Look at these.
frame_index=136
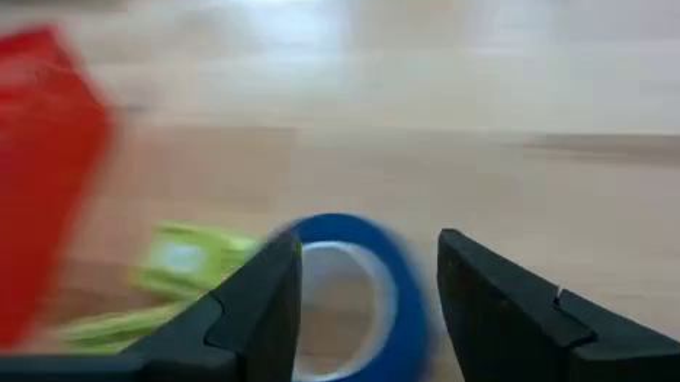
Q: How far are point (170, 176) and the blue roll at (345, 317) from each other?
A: Approx. 113 mm
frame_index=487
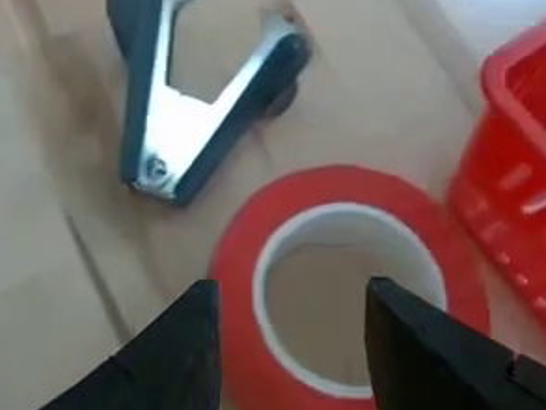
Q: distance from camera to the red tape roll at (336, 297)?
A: Approx. 155 mm
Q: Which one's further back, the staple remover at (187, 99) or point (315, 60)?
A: Point (315, 60)
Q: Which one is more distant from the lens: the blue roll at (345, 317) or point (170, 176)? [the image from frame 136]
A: Point (170, 176)
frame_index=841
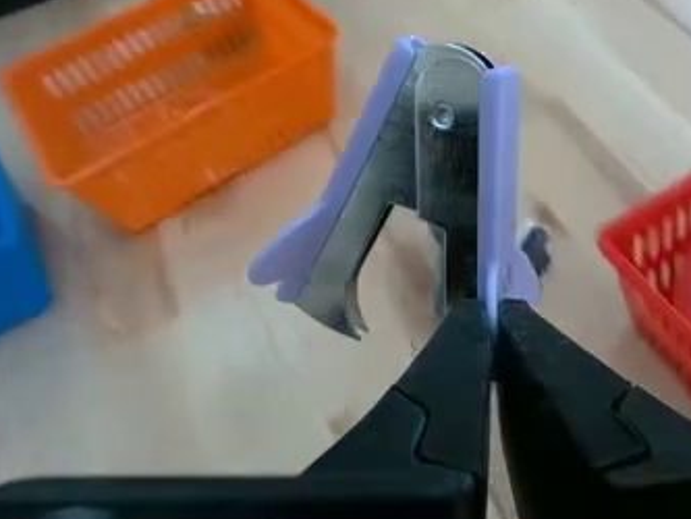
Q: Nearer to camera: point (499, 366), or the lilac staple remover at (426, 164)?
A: Point (499, 366)
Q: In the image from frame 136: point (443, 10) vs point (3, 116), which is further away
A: Point (3, 116)
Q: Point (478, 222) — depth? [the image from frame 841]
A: Approx. 114 mm
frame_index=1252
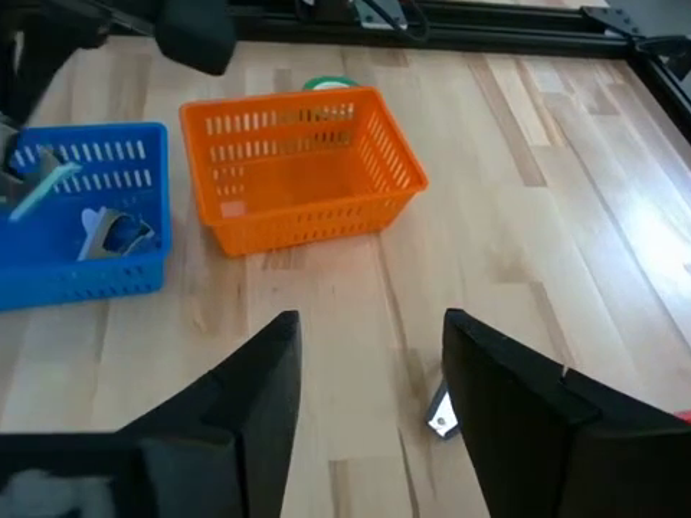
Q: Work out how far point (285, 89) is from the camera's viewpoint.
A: Approx. 440 mm
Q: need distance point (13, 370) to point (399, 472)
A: Approx. 230 mm
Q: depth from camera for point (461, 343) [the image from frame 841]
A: Approx. 87 mm
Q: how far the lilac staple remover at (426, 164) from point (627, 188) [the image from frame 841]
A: Approx. 218 mm
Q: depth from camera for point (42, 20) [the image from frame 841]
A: Approx. 509 mm
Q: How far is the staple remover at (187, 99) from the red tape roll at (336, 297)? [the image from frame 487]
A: Approx. 62 mm
